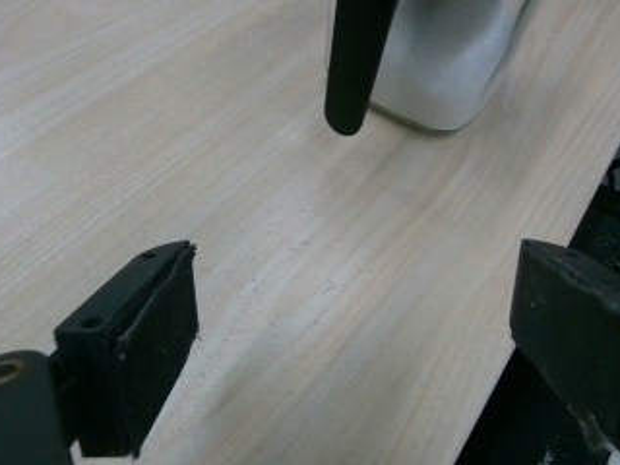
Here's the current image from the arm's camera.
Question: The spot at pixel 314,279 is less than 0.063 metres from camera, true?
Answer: no

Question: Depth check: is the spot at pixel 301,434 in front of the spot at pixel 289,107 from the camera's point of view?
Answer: yes

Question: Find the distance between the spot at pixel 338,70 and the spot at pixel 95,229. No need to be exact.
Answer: ~0.10 metres

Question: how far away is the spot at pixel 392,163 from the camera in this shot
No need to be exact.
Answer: ~0.17 metres

